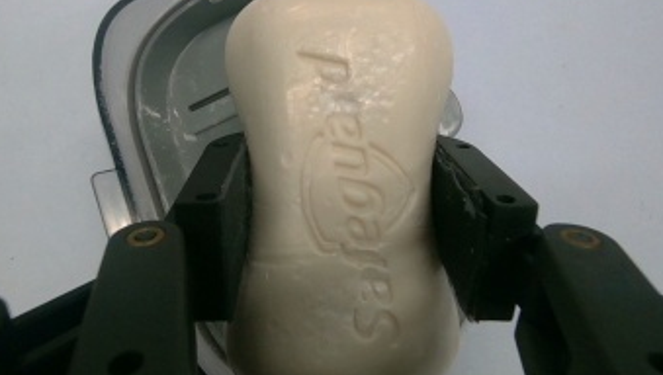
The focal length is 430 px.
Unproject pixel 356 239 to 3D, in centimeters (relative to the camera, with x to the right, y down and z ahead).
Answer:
(0.5, 1.0, 8.1)

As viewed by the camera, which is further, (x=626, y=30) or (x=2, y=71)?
(x=626, y=30)

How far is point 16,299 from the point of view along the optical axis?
0.148m

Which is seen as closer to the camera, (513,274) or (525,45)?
(513,274)

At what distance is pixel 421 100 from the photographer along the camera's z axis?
8.3cm

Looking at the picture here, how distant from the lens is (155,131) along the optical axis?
131 mm

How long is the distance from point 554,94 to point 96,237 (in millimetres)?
187

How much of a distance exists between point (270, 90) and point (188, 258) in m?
0.034

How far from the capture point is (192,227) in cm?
7.3

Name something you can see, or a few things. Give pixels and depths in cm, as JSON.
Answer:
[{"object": "grey soap dish", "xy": [151, 102], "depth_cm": 13.2}]

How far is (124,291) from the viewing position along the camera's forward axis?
2.32 inches

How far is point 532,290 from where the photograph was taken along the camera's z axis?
74 millimetres

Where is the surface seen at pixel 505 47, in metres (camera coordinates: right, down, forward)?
(0.071, -0.057, 0.175)

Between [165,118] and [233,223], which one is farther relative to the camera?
[165,118]

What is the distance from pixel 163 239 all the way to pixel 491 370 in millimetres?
139

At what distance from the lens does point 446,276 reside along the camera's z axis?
94 millimetres

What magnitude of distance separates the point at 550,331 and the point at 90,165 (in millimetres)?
155

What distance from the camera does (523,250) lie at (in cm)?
7.6
